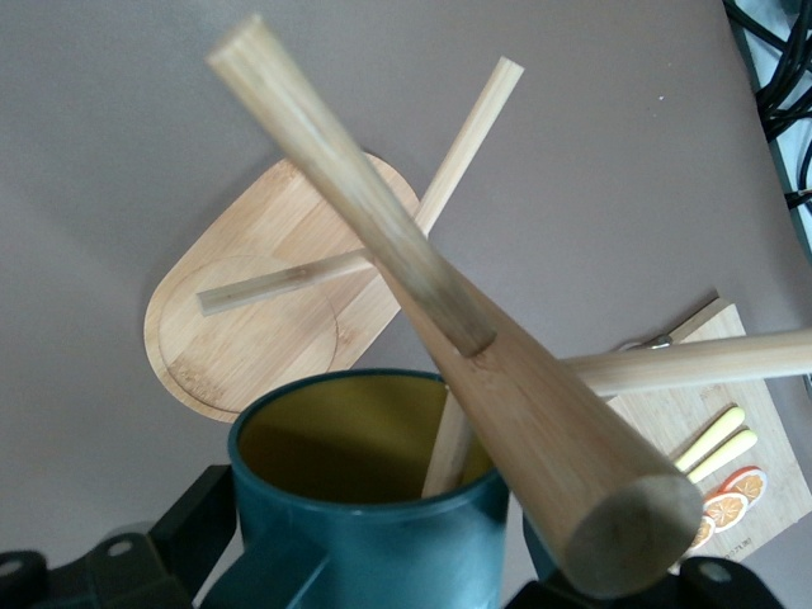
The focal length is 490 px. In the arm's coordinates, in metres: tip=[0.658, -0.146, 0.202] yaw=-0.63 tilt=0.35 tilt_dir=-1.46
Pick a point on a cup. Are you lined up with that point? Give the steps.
Cup: pixel (331, 451)
Going straight down, the gripper lands at: (369, 460)
Error right in the image ≈ -0.014 m
Error up in the image ≈ 0.005 m
Image right, in the arm's axes = (cos(yaw), sin(yaw)) = (cos(-0.63), sin(-0.63)) = (0.808, -0.589)
Image up, in the arm's axes = (-sin(yaw), cos(yaw)) = (0.589, 0.808)
Move = error right × image right + error up × image up = -0.014 × (0.808, -0.589) + 0.005 × (0.589, 0.808) = (-0.008, 0.012) m
Target = tip + move = (0.658, -0.146) + (-0.008, 0.012) = (0.650, -0.134) m
Length of the move = √((-0.008)² + 0.012²) = 0.014 m
Lined up (within 0.02 m)? 0.014 < 0.02, so yes
